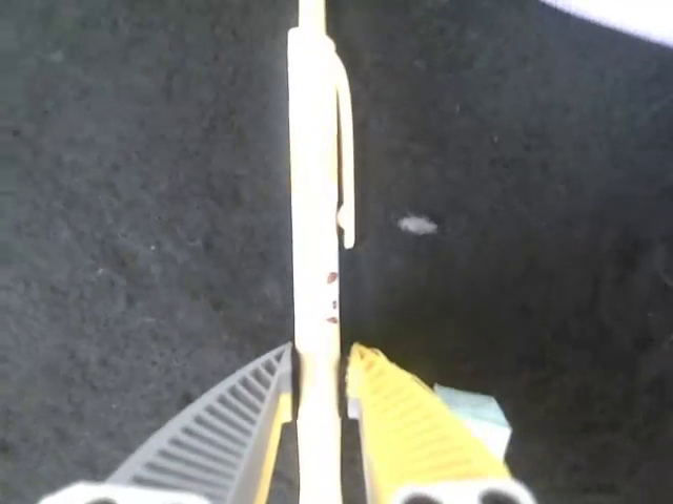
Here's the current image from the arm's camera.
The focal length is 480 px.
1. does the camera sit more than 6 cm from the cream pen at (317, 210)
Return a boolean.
true
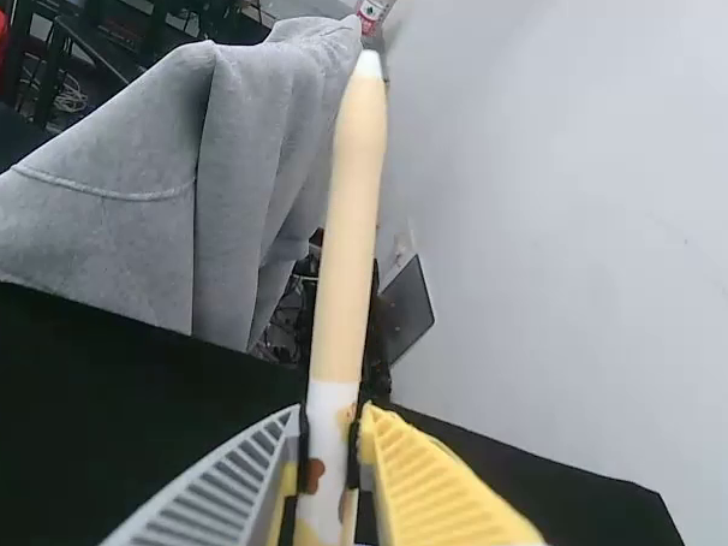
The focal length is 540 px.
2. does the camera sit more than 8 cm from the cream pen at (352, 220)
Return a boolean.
true
